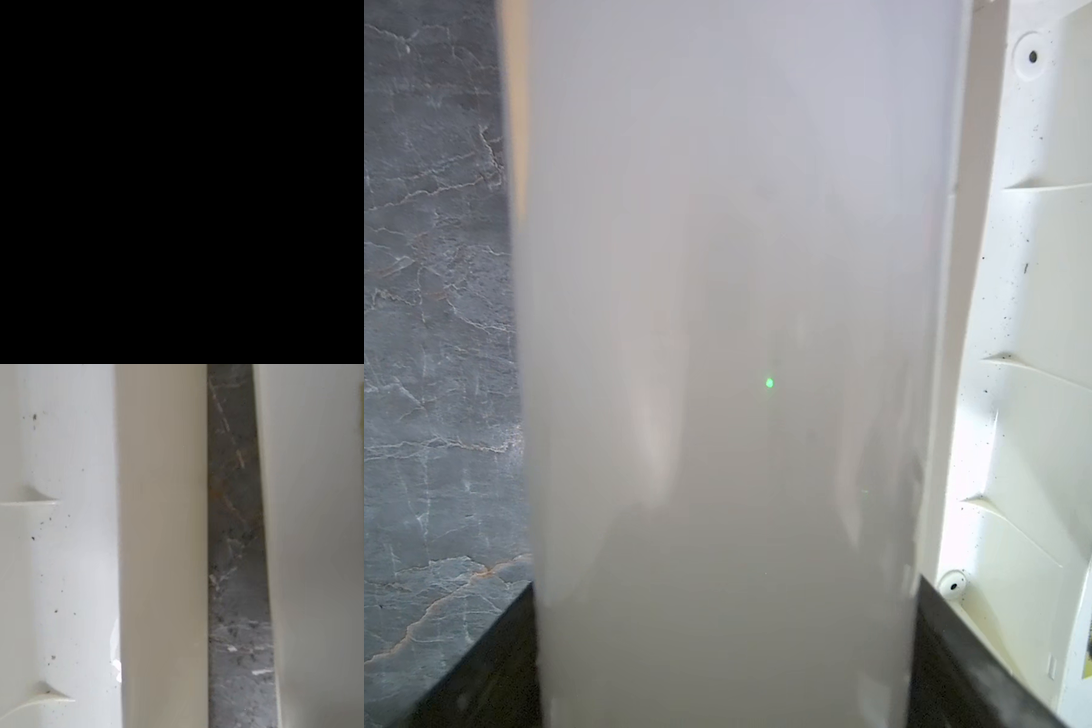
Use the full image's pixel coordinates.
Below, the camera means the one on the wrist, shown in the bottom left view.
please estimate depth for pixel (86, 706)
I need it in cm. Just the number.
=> 17.5
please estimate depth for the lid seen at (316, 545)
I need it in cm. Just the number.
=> 10.9
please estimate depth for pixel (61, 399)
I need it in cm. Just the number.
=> 17.0
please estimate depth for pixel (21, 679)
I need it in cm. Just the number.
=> 17.1
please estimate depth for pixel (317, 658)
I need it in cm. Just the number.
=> 11.0
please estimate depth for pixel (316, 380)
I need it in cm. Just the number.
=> 10.7
